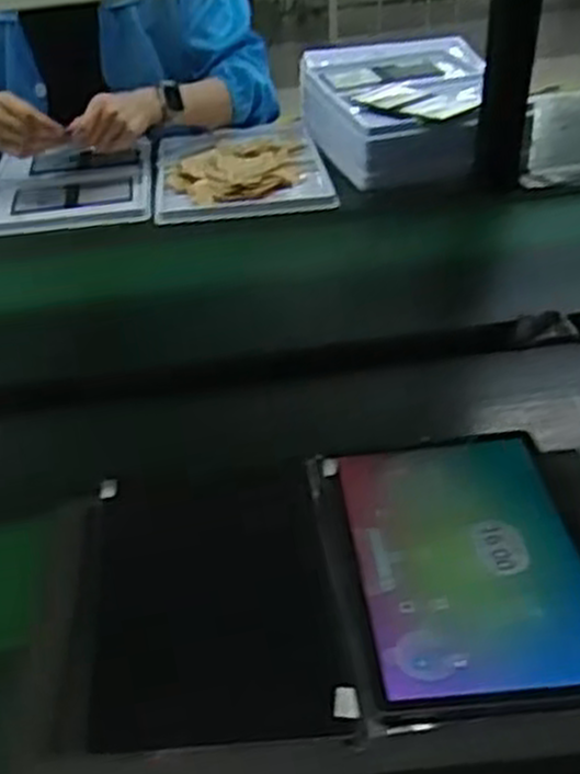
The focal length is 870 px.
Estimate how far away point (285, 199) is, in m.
1.283
